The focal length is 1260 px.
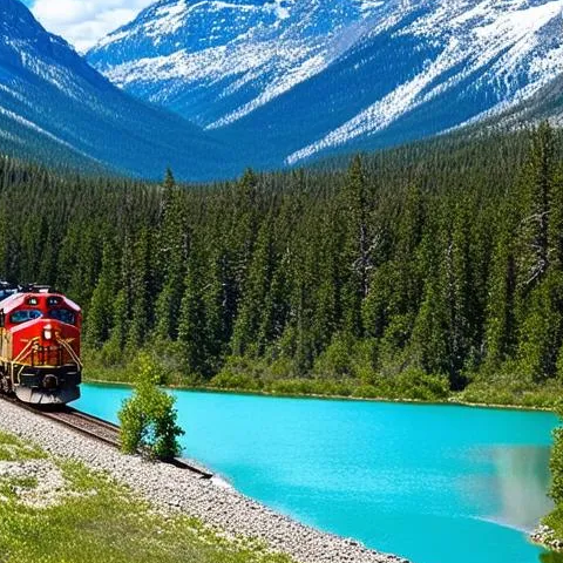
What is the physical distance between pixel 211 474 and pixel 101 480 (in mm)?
13029

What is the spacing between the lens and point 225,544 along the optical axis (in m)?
43.5

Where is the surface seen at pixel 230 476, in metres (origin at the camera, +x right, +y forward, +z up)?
(-2.94, 75.31, -11.29)

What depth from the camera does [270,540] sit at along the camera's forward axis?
4535 cm

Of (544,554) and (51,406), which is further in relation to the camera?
(51,406)

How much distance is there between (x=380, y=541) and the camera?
5848cm

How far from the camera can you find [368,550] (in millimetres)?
47053

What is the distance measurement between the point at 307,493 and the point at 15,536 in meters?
34.3

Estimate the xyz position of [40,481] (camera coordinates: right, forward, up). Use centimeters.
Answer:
(-892, 4825, -735)

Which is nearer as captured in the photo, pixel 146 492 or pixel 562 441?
pixel 146 492

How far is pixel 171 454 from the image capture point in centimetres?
6042

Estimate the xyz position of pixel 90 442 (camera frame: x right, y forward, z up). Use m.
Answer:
(-8.79, 59.84, -7.38)

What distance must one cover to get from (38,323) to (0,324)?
2547 millimetres

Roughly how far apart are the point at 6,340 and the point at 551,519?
30484mm

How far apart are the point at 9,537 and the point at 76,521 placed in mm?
5205

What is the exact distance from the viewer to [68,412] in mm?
71714

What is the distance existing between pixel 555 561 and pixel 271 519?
52.0 ft

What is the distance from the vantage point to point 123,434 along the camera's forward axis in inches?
2357

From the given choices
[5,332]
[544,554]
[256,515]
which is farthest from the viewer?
[5,332]

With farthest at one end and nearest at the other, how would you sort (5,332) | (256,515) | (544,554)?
(5,332), (544,554), (256,515)

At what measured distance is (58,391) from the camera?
70.9 metres

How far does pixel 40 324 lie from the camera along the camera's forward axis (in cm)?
6946
